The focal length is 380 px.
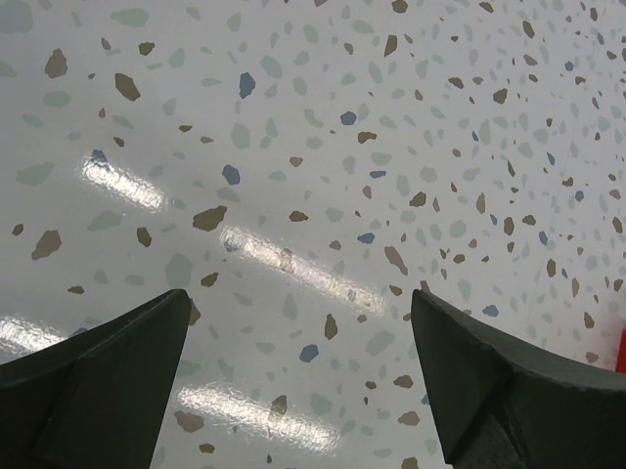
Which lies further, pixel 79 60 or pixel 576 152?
pixel 576 152

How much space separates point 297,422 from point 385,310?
111 mm

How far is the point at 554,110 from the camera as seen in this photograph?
428mm

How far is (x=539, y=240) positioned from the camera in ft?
1.30

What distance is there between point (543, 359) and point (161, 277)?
0.23m

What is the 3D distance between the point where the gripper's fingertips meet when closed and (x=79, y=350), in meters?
0.08

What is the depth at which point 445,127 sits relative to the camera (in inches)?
14.36

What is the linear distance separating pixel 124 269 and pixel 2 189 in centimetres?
8.4

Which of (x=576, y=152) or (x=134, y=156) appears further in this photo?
(x=576, y=152)

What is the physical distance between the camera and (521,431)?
0.07 meters

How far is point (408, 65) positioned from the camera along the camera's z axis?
356 millimetres

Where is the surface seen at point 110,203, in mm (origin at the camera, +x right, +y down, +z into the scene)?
(-138, -22, 250)

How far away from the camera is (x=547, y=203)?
406mm

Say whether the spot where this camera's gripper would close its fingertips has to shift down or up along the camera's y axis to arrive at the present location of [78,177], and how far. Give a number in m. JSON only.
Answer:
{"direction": "up", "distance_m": 0.064}

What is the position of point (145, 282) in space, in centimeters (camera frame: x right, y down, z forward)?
(-11.6, 3.0, 25.3)

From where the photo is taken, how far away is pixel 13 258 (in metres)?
0.23

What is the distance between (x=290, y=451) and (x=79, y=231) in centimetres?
21.1

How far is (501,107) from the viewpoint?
1.302ft

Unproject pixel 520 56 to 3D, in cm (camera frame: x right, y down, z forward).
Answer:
(22.3, -20.1, 41.7)

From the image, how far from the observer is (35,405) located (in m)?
0.07

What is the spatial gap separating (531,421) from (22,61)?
1.052 feet

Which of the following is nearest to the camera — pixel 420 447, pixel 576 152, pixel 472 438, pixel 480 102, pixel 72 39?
pixel 472 438

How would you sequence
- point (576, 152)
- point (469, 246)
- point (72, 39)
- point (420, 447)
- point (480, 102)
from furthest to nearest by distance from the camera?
1. point (576, 152)
2. point (480, 102)
3. point (469, 246)
4. point (420, 447)
5. point (72, 39)

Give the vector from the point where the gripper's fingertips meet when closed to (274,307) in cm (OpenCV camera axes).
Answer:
(-2.5, 2.7, 13.6)

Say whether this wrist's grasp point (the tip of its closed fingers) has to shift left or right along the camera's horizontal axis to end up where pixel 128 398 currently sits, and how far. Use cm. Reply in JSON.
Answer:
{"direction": "left", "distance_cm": 4.3}

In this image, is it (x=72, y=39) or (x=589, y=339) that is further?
(x=589, y=339)

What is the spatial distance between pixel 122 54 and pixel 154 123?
0.173 ft
